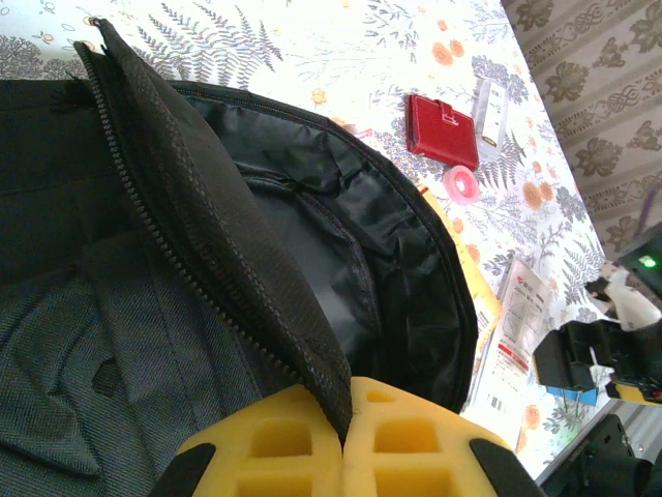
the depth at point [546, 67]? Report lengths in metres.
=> Point [546, 67] sits about 0.706 metres away.
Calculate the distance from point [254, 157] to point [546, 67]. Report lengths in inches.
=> Straight line: 25.1 inches.
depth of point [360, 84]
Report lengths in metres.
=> About 0.462 metres.
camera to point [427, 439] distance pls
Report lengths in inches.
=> It's roughly 2.8 inches from the lens.
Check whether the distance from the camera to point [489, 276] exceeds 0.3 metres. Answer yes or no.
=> Yes.
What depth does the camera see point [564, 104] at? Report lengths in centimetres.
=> Around 69.6 centimetres.
